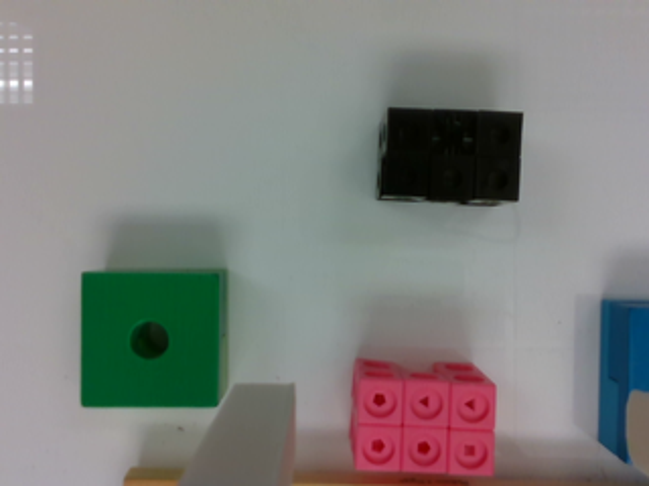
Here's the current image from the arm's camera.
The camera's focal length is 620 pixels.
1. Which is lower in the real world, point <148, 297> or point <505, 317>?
point <505, 317>
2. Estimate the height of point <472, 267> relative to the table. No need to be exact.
roughly 0 millimetres
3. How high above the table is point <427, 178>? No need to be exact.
roughly 36 millimetres
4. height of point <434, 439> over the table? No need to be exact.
roughly 41 millimetres
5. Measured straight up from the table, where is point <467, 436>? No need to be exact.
roughly 42 millimetres
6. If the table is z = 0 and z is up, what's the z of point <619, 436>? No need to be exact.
roughly 20 millimetres
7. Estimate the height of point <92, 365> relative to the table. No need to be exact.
roughly 29 millimetres
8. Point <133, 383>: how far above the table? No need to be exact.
roughly 29 millimetres
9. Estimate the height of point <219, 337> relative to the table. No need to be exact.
roughly 27 millimetres
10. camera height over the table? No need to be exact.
roughly 293 millimetres
